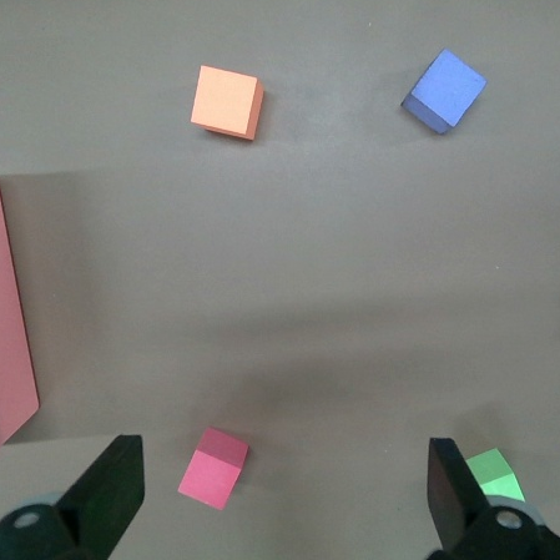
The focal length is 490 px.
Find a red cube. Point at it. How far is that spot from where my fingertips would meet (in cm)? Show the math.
Where the fingertips would meet: pixel (287, 448), depth: about 16.4 cm
Red cube: pixel (213, 467), depth: about 56.8 cm
Ahead = object depth - fingertip depth = 56.8 - 16.4 = 40.4 cm
Right of the fingertips: about -11.3 cm
Down from the fingertips: about 17.5 cm
Distance = sqrt(ahead^2 + right^2 + down^2) = sqrt(40.4^2 + (-11.3)^2 + 17.5^2) = 45.5 cm
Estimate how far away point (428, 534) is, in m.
0.641
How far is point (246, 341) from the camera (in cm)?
60.4
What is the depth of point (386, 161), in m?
0.573
